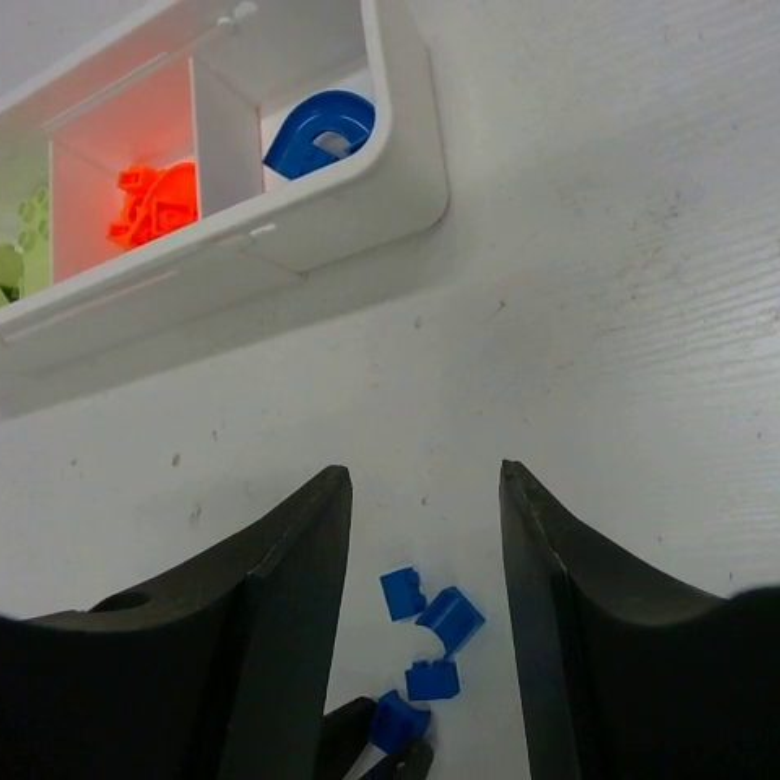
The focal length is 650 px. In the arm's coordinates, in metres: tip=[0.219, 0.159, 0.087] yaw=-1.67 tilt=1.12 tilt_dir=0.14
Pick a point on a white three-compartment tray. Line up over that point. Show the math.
White three-compartment tray: pixel (195, 80)
Where the gripper would land: (528, 488)
Offset right in the picture: about -0.107 m
Offset up in the picture: about 0.154 m
Picture right, in the arm's axes = (cos(yaw), sin(yaw)) = (cos(-1.67), sin(-1.67)) = (-0.099, -0.995)
Picture up, in the arm's axes = (-sin(yaw), cos(yaw)) = (0.995, -0.099)
Move = offset right * picture right + offset up * picture up = -0.107 * (-0.099, -0.995) + 0.154 * (0.995, -0.099) = (0.164, 0.091) m
Goal = tip + move = (0.219, 0.159) + (0.164, 0.091) = (0.383, 0.250) m
Distance to move = sqrt(0.164^2 + 0.091^2) = 0.188 m
Already lined up (within 0.02 m)? 0.188 >= 0.02, so no
